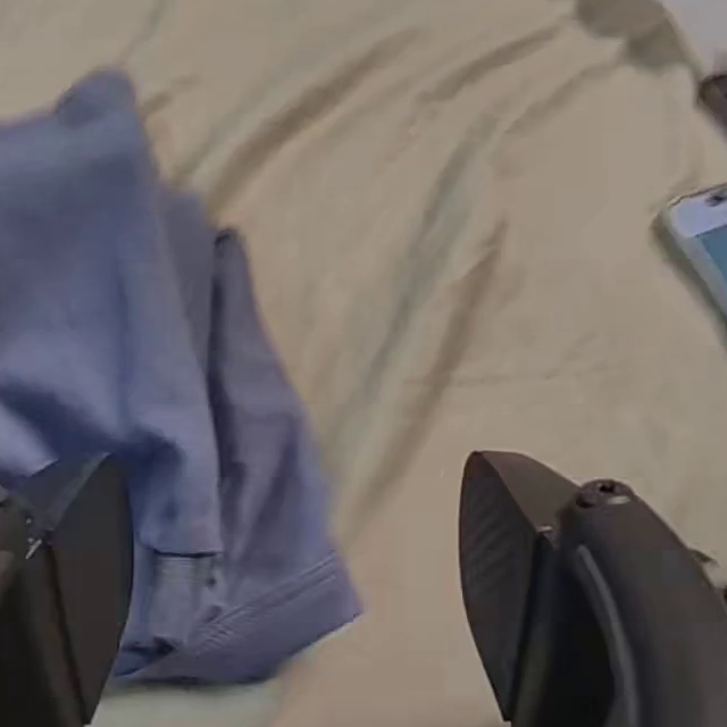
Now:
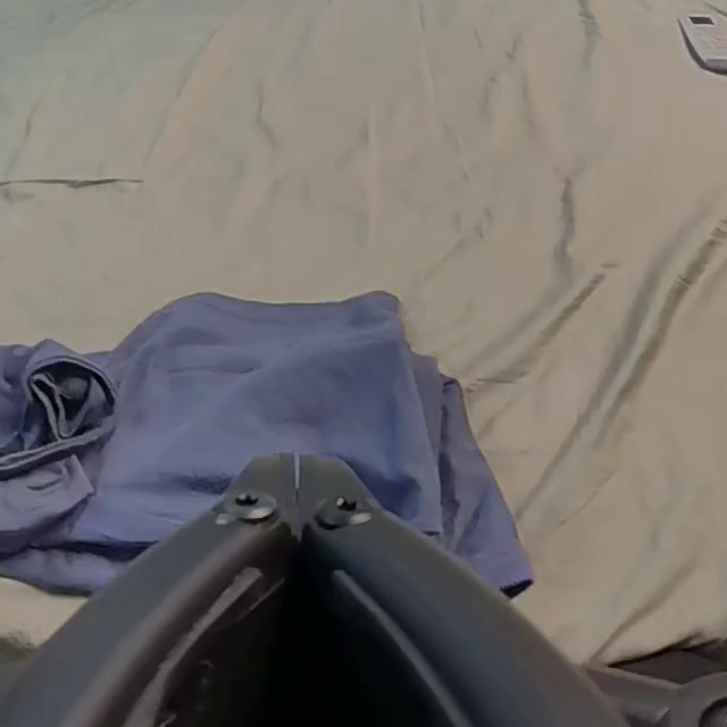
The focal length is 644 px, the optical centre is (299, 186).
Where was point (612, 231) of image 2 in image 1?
[215, 35]
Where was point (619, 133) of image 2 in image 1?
out of view
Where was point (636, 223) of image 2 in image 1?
[257, 28]
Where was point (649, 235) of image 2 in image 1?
[270, 45]
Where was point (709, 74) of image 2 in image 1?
out of view
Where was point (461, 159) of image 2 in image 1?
out of view
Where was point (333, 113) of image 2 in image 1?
out of view
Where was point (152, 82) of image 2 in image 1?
out of view
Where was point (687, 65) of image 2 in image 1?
out of view
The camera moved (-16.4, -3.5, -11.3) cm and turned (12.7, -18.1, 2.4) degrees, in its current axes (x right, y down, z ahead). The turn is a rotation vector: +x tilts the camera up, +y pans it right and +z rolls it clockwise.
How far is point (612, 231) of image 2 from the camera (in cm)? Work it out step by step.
In image 1: (215, 35)
Lens distortion: too large to triangulate
Depth by eye ≈ 41.7 cm
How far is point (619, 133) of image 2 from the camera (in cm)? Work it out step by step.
In image 1: out of view, so can't triangulate
Depth by eye ≈ 51.2 cm
